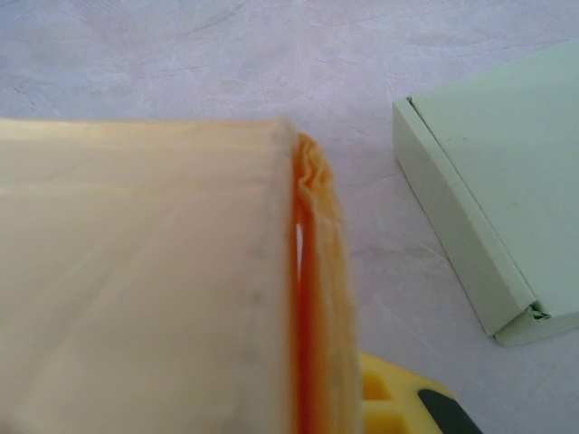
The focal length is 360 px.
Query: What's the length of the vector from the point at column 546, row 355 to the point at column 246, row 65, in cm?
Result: 25 centimetres
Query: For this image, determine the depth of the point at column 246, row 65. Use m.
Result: 0.26 metres
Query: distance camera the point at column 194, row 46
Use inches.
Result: 12 inches
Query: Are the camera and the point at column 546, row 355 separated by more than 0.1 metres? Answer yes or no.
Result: yes
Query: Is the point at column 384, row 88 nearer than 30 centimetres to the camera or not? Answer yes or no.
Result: yes
